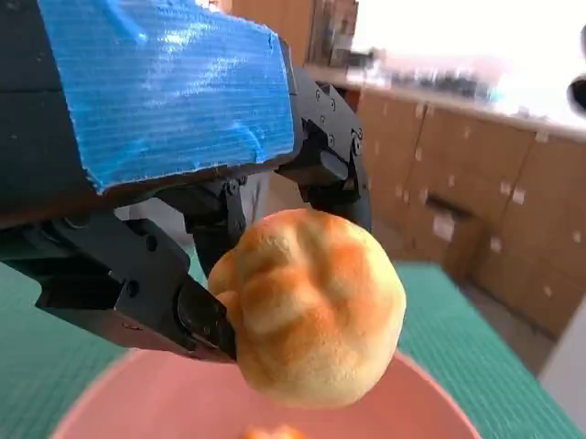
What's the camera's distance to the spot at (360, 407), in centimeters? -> About 24.3 cm.
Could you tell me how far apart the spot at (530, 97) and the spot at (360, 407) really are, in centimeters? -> Roughly 214.6 cm.
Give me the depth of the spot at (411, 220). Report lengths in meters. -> Maybe 1.955 m.
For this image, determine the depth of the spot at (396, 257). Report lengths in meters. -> 2.061 m, roughly.
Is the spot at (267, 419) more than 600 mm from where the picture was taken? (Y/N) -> N
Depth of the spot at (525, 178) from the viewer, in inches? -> It's about 61.9 in away.
